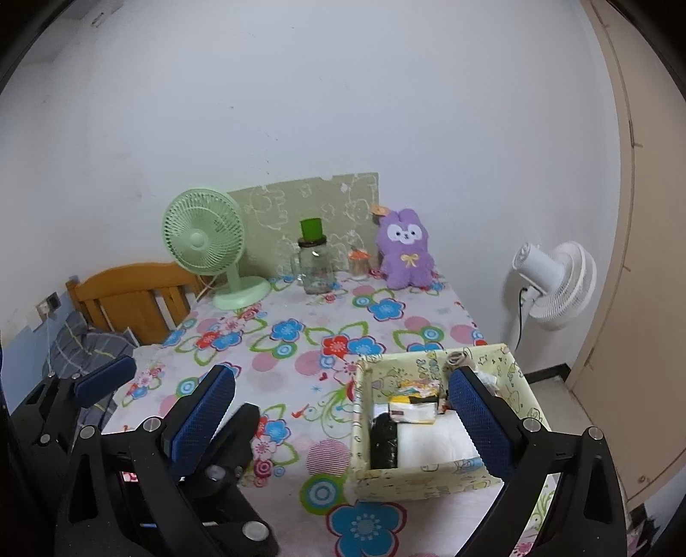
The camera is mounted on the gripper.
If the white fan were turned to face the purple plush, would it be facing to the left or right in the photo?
Left
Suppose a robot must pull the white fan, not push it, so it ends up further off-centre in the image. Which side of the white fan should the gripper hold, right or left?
Right
